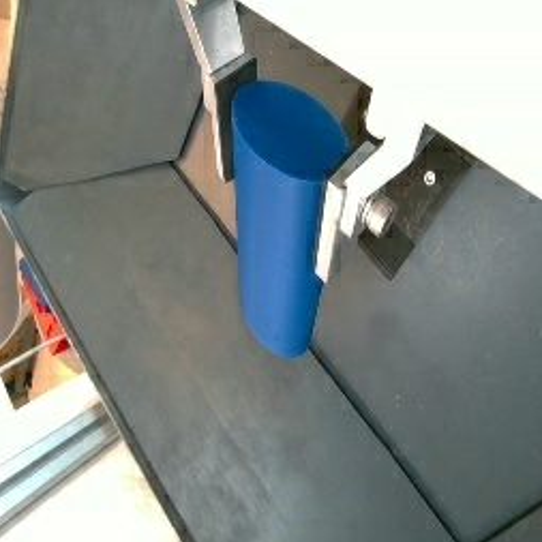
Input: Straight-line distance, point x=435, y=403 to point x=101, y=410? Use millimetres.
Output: 400 mm
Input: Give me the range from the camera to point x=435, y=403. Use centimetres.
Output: 35.1 cm
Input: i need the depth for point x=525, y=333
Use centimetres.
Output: 30.4 cm
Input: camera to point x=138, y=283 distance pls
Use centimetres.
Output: 42.3 cm
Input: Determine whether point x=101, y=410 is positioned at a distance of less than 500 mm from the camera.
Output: Yes
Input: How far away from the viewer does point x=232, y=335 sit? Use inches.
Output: 16.0 in
